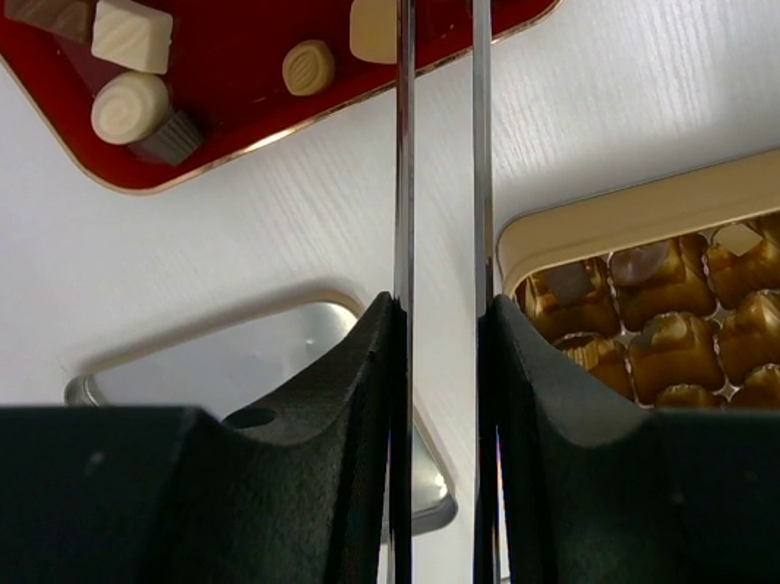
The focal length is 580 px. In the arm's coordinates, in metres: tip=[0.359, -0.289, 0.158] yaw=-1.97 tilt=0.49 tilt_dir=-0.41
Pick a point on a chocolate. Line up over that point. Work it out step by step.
Chocolate: pixel (43, 2)
Spot straight below the gripper: (444, 164)
Offset right in the image ≈ -0.163 m
Offset up in the image ≈ 0.073 m
Image right, in the arm's axes = (cos(yaw), sin(yaw)) = (cos(-1.97), sin(-1.97)) = (-0.389, -0.921)
Image up, in the arm's axes = (-sin(yaw), cos(yaw)) = (0.921, -0.389)
Move = offset right * image right + offset up * image up = -0.163 * (-0.389, -0.921) + 0.073 * (0.921, -0.389) = (0.131, 0.122) m
Target = tip + move = (0.359, -0.289) + (0.131, 0.122) = (0.490, -0.167) m
Length of the move = sqrt(0.131^2 + 0.122^2) = 0.179 m
Lined up before the move (within 0.02 m)? 0.179 >= 0.02, so no
